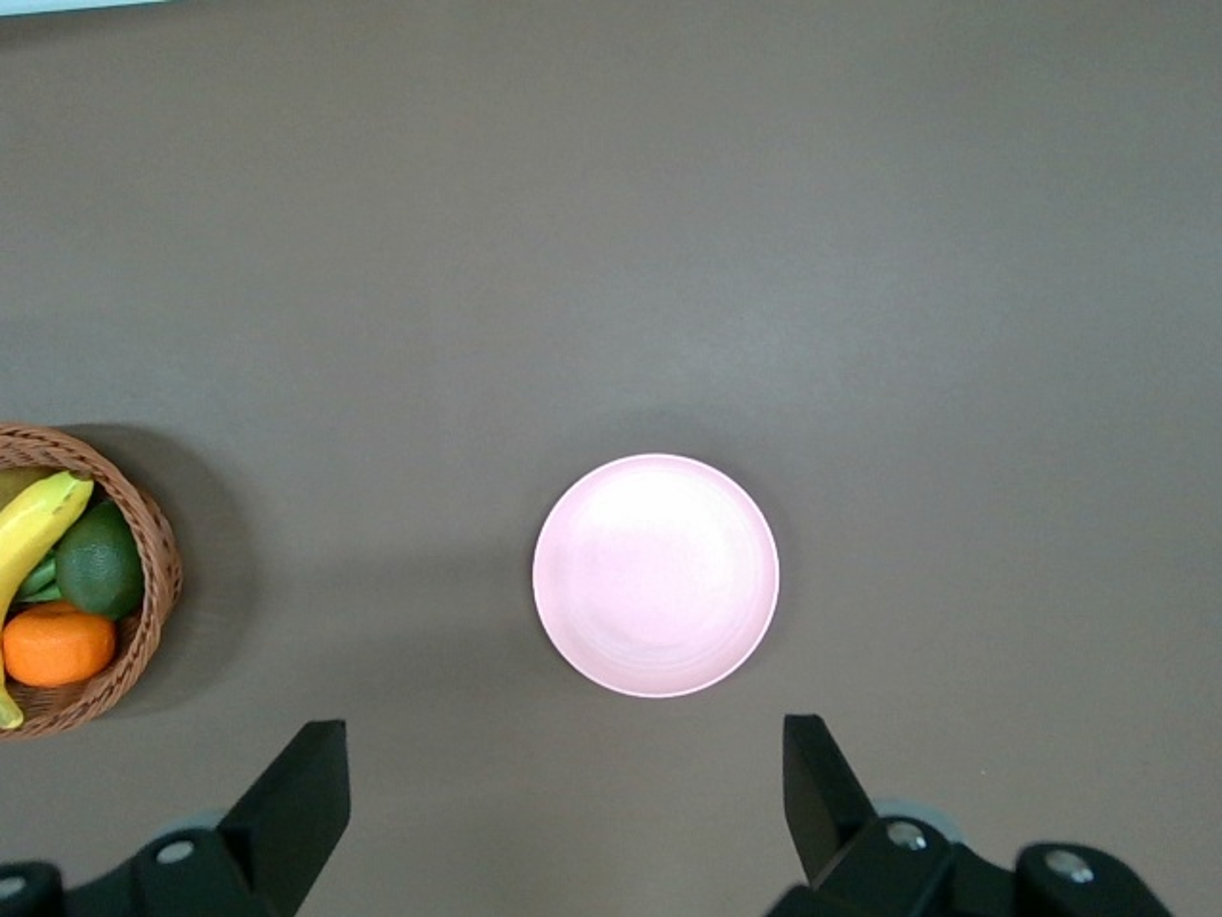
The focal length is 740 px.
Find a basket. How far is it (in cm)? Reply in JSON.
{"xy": [52, 707], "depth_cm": 56.7}
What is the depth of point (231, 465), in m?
0.619
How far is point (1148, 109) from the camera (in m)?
0.588
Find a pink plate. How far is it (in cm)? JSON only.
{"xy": [655, 553], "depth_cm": 60.7}
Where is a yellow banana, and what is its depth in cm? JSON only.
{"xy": [41, 514], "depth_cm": 53.2}
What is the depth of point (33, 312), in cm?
61.8
